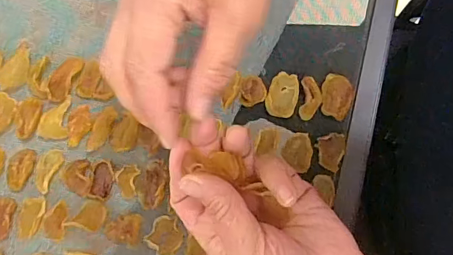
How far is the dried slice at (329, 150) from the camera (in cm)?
32.1
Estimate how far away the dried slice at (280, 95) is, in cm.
33.2
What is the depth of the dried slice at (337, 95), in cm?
33.1
